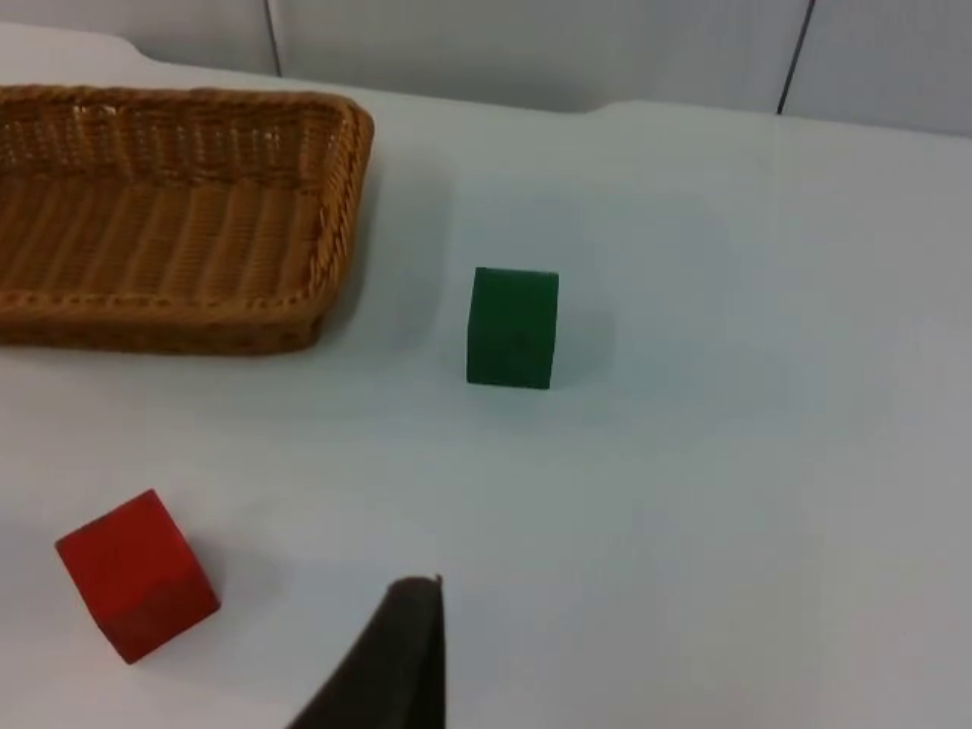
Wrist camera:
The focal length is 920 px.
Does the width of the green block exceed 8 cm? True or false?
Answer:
false
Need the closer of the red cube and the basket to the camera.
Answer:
red cube
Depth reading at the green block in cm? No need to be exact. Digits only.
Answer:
50
